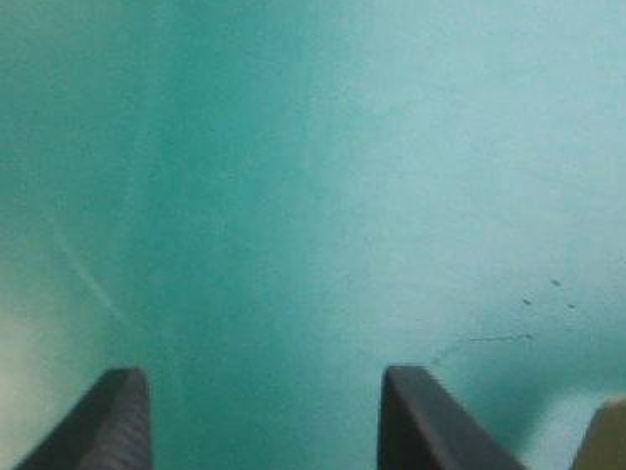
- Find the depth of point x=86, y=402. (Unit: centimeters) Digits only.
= 10.3
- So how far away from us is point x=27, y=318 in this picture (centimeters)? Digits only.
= 32.0
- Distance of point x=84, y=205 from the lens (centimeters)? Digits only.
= 32.7
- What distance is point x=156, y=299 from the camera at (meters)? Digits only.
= 0.322
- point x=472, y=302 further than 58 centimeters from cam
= no
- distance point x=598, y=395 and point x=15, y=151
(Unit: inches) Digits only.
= 9.6
